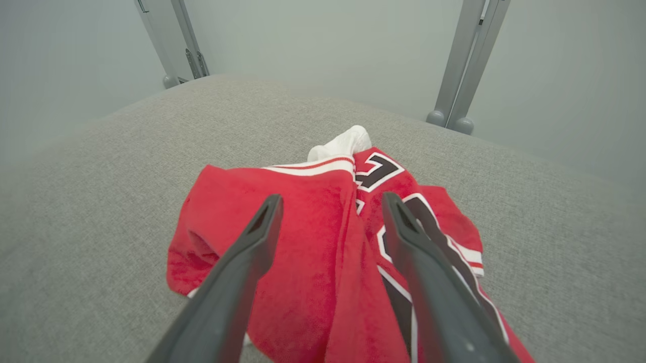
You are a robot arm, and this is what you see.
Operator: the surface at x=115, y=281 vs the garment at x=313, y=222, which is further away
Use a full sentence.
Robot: Between the surface at x=115, y=281 and the garment at x=313, y=222, the object deeper in the scene is the surface at x=115, y=281.
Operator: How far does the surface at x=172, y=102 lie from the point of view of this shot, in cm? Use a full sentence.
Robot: The z-distance from the camera to the surface at x=172, y=102 is 38.9 centimetres.
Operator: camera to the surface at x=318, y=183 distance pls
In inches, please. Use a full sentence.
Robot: The surface at x=318, y=183 is at a depth of 5.8 inches.
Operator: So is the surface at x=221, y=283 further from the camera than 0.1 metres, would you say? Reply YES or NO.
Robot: NO.
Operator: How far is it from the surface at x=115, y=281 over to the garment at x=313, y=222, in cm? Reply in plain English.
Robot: Straight-line distance, the surface at x=115, y=281 to the garment at x=313, y=222: 16.1 centimetres.
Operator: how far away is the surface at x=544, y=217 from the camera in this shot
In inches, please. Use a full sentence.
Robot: The distance between the lens and the surface at x=544, y=217 is 7.8 inches.
